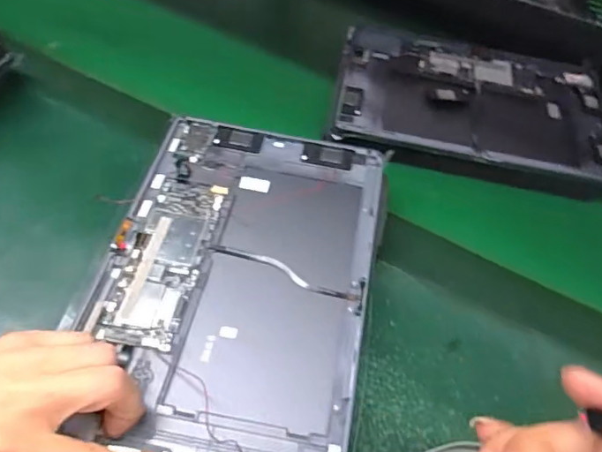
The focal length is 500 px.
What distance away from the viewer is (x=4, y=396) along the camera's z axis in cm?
22.6

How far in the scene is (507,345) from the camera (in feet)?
1.096

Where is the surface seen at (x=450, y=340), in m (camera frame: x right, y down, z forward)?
(0.102, 0.077, 0.335)

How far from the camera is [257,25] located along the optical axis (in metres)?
0.731

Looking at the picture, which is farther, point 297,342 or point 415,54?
point 415,54

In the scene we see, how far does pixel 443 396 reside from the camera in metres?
0.316

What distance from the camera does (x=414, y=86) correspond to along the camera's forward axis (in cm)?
47.4

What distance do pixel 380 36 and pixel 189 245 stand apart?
310mm

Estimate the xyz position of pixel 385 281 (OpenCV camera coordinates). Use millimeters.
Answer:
(62, 39, 357)

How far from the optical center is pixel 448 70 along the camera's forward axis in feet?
1.589

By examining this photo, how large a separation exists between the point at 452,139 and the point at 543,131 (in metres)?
0.094

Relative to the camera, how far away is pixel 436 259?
0.371 m

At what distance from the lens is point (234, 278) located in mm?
326

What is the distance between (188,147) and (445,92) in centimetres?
24.6

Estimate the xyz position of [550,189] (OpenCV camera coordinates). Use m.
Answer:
(0.220, -0.032, 0.428)

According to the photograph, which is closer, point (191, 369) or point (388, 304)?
point (191, 369)

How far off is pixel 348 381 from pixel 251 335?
2.53 inches

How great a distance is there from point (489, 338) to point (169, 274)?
217mm

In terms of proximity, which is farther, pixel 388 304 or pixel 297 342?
pixel 388 304

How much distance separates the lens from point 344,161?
1.264ft

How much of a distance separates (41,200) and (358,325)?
25.5cm

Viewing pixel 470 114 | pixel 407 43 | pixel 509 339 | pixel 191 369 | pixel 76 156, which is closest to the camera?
pixel 191 369

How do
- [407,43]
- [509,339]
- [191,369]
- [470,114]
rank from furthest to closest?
[407,43] > [470,114] > [509,339] > [191,369]
